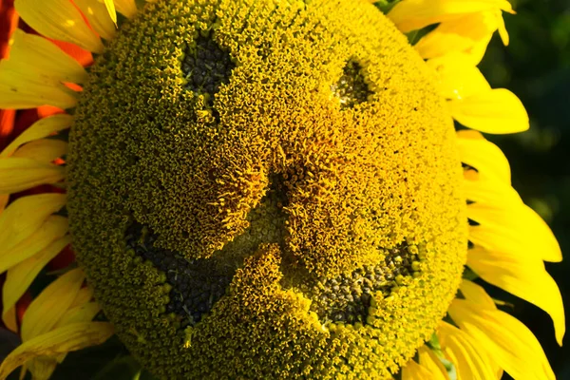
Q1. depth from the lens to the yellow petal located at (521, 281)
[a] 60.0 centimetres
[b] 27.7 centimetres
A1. a

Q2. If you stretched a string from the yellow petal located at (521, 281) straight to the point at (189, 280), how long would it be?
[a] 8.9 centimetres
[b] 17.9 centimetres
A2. b

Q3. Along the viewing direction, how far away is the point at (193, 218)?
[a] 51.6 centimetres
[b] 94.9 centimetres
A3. a

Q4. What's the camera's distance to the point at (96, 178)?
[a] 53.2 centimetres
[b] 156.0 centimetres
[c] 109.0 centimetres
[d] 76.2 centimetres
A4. a

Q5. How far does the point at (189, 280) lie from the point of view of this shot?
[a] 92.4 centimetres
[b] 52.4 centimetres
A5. b

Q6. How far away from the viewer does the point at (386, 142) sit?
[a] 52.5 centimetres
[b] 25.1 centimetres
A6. a

